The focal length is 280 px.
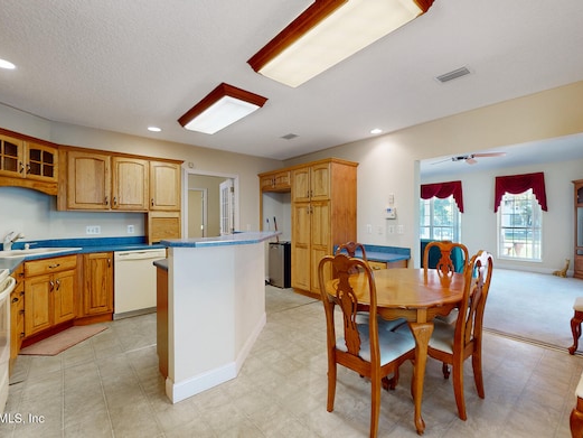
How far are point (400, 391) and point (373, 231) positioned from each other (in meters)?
2.57

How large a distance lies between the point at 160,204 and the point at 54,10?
268cm

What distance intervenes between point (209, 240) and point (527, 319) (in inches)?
159

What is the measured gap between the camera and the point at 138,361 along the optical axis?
8.21 feet

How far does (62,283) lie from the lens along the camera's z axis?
10.1 ft

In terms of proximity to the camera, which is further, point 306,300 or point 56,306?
point 306,300

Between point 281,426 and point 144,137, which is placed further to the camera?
point 144,137

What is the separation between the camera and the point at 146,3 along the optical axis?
1.63m

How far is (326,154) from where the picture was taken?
5.10 m

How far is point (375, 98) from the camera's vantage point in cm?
291

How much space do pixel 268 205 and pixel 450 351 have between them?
4.43 meters

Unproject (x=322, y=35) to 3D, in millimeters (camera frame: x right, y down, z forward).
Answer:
(201, -1171, 1769)

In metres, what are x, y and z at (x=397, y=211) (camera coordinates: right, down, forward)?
(1.54, -0.11, 4.00)

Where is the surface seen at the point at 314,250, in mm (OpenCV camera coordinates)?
(383, 508, 4493)

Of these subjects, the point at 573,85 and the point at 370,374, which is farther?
the point at 573,85

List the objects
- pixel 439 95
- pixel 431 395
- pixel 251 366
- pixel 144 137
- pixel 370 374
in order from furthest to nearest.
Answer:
pixel 144 137 > pixel 439 95 > pixel 251 366 > pixel 431 395 > pixel 370 374

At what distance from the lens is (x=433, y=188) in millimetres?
8163

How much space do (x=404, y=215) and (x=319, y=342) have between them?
2137 mm

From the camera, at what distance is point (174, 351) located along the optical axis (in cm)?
194

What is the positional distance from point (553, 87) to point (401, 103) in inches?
54.6

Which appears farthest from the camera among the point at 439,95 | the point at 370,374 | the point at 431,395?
the point at 439,95

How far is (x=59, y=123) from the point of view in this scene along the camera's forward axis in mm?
3574

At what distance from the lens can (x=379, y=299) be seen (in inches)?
68.4
